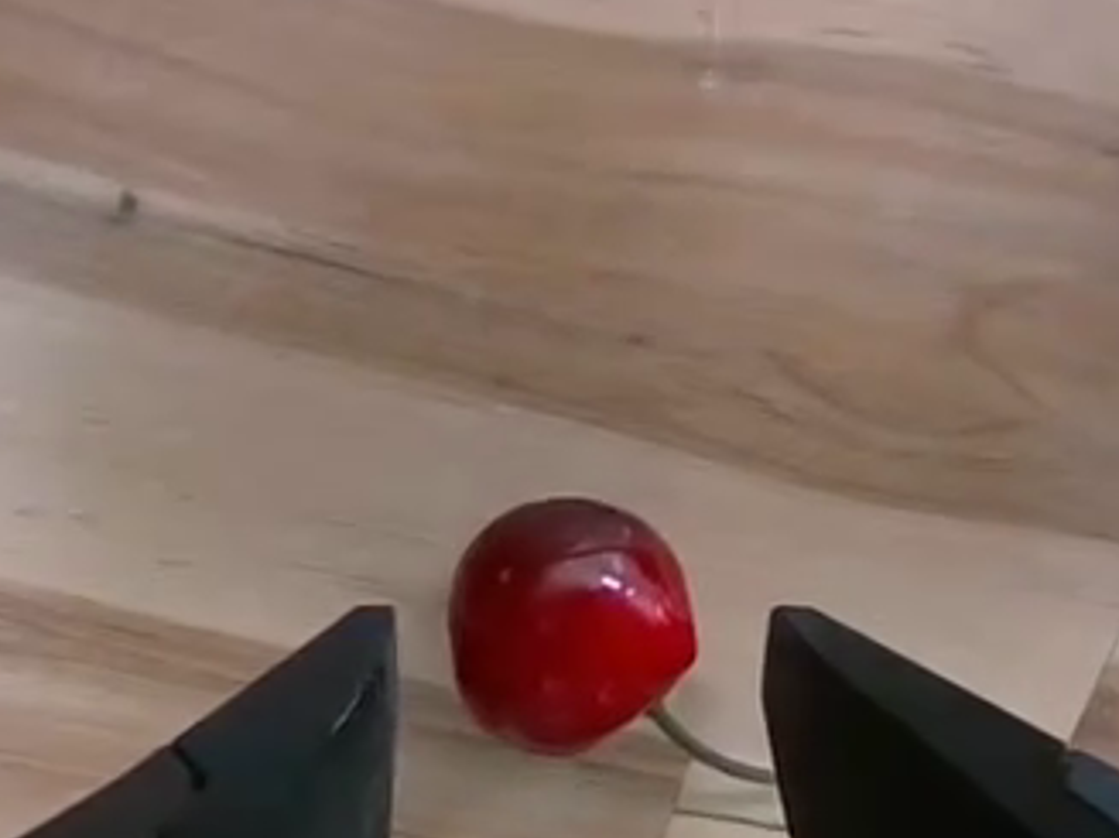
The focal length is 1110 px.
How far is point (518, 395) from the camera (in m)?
0.114
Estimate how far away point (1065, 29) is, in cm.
10.3
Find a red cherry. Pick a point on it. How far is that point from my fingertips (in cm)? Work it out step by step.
Where the fingertips would meet: pixel (602, 665), depth ≈ 11.0 cm
Red cherry: pixel (573, 634), depth ≈ 10.6 cm
Forward = object depth - fingertip depth = 10.6 - 11.0 = -0.4 cm
Right of the fingertips ≈ -0.3 cm
Down from the fingertips ≈ -0.3 cm
Distance = sqrt(forward^2 + right^2 + down^2) = sqrt((-0.4)^2 + (-0.3)^2 + (-0.3)^2) = 0.6 cm
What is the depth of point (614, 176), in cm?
10.7
